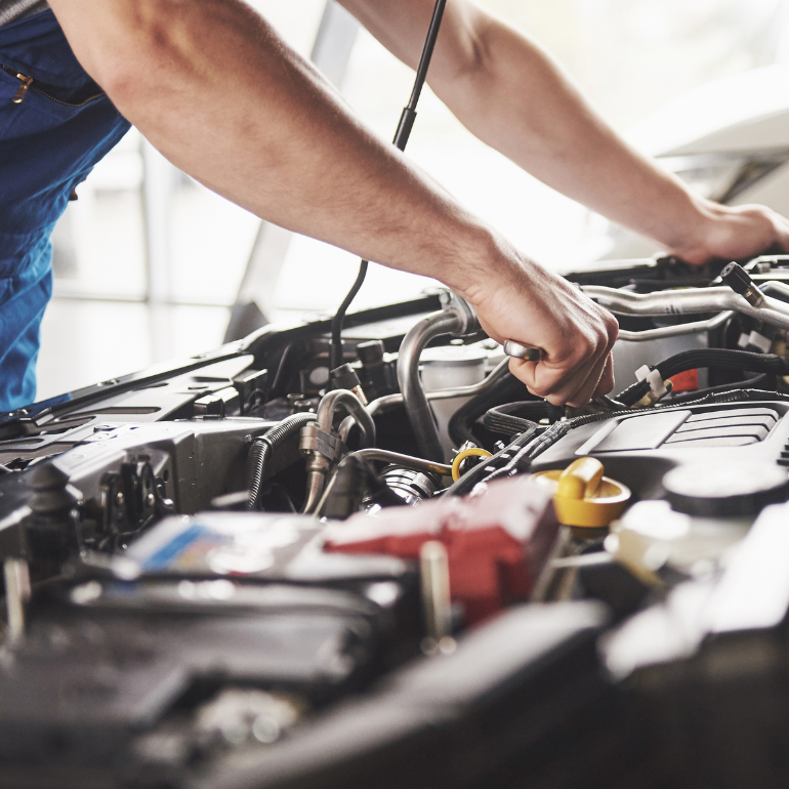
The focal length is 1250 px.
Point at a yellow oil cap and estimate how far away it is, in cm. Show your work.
Location: (585, 494)
Opposite edges: (536, 473), (623, 509)
Span in pixels = sqrt((623 - 536)^2 + (509 - 473)^2) = 94 px
Physical span: about 4.9 cm
Distance from the camera = focal length * physical span / span in pixels = 1250 * 4.9 / 94 = 65.2 cm
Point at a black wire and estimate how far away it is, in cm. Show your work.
Location: (342, 317)
Opposite edges: (331, 369), (363, 260)
Span in pixels = sqrt((363 - 331)^2 + (369 - 260)^2) = 114 px
Physical span: about 9.0 cm
Distance from the camera = focal length * physical span / span in pixels = 1250 * 9.0 / 114 = 98.7 cm
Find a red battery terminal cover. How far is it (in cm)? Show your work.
Location: (469, 539)
Opposite edges: (323, 535), (551, 543)
Span in pixels = sqrt((551 - 323)^2 + (543 - 535)^2) = 228 px
Physical span: about 10.3 cm
Distance from the camera = focal length * physical span / span in pixels = 1250 * 10.3 / 228 = 56.5 cm
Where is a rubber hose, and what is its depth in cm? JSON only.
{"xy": [713, 361], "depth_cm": 93.8}
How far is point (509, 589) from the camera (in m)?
0.566
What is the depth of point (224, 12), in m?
0.752
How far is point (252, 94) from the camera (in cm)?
74.4
